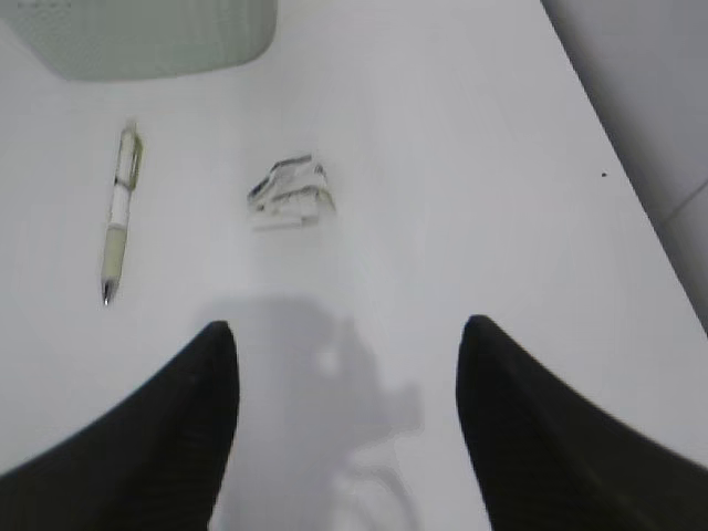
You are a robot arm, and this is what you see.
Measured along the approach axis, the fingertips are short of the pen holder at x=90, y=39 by 32.0 centimeters.
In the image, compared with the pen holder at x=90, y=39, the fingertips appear lower.
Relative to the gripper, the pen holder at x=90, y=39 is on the left.
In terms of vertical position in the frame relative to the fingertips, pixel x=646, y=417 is further down.
